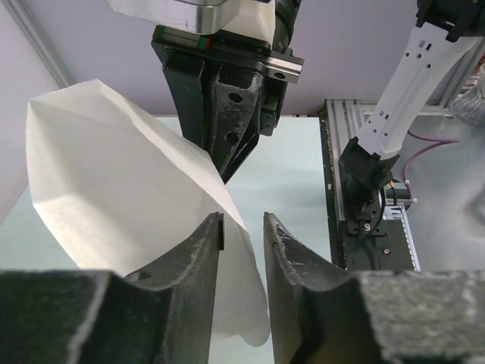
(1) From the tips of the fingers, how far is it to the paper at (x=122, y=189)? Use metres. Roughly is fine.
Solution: 0.08
